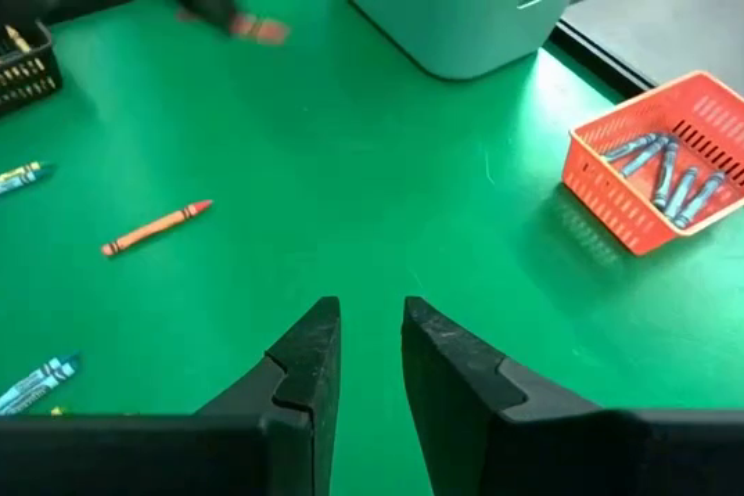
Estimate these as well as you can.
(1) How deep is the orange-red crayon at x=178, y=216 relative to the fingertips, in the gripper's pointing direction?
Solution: approximately 10.1 in
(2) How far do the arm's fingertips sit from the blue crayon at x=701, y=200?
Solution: approximately 15.3 in
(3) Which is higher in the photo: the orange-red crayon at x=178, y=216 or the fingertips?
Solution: the orange-red crayon at x=178, y=216
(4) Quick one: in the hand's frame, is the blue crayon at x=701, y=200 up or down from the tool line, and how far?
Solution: 1.5 in down
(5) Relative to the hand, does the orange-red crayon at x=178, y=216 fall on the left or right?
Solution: left
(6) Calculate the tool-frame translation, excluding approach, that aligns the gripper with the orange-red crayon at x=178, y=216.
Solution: 5.5 in left, 2.0 in down
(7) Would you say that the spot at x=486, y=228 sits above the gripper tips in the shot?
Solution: yes
